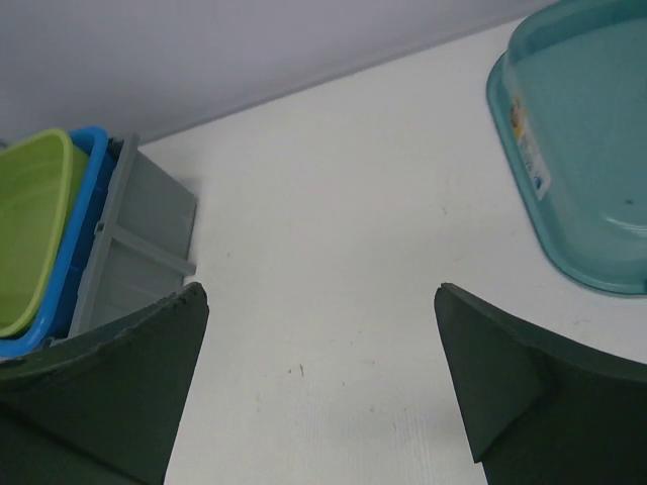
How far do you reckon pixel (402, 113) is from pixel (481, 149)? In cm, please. ~13.3 centimeters
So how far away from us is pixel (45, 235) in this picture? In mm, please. About 601 millimeters.
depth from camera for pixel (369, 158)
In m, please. It's about 0.568 meters away.
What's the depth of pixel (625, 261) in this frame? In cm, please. Maybe 36.1 centimeters.
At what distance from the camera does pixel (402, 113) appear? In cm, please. Estimated at 57.7 centimeters.
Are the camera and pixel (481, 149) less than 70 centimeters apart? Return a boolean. True
